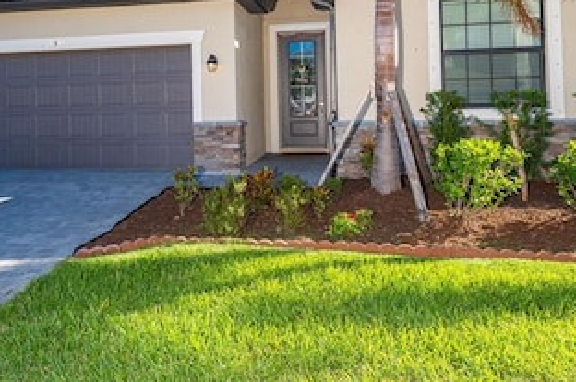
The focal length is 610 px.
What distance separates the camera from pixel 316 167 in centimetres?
1216

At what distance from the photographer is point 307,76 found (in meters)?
15.0

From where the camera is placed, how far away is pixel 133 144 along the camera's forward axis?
11.8 meters

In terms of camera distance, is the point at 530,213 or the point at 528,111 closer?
the point at 530,213

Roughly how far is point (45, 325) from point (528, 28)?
7.59m

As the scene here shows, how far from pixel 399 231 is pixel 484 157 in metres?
1.14

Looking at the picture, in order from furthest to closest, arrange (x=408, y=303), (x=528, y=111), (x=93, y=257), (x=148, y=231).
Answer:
(x=528, y=111), (x=148, y=231), (x=93, y=257), (x=408, y=303)

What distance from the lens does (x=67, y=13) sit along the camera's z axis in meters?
11.4

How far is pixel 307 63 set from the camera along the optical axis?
15.0m

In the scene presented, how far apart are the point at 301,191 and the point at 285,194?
1.64ft

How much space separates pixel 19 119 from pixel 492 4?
29.3ft

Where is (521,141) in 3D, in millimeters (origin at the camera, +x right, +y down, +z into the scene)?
(3043, -705, 8916)

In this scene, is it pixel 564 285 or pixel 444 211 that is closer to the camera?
pixel 564 285

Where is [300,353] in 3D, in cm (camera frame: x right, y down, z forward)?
(5, 95, 380)

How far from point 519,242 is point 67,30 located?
8913 mm

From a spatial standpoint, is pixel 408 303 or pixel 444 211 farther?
pixel 444 211

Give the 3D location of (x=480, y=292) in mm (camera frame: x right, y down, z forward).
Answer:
(1352, 714, 4891)

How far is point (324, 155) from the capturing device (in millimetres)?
14317

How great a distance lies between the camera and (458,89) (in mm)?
10147

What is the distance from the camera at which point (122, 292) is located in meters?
4.75

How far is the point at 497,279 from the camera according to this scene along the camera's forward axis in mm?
5205

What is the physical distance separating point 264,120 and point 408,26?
5278 millimetres

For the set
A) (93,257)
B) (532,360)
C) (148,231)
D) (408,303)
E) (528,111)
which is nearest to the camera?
(532,360)
